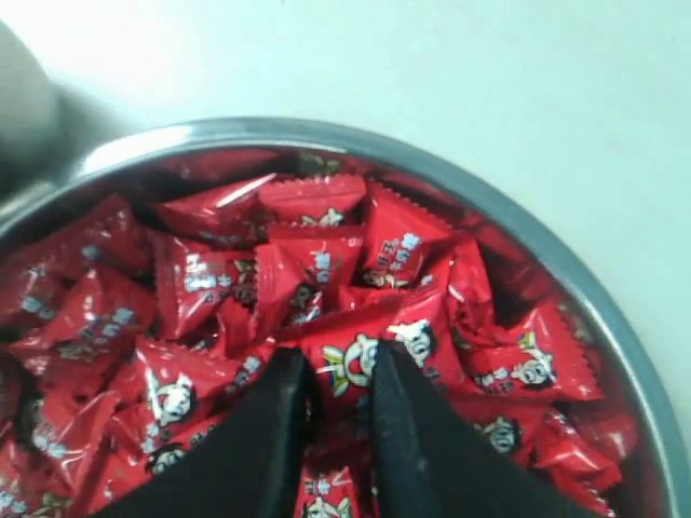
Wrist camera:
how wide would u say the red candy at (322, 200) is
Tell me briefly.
roughly 1.3 centimetres
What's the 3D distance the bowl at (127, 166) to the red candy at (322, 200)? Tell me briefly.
Just about 5.5 centimetres.
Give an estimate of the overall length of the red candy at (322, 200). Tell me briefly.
Approximately 2.8 centimetres.
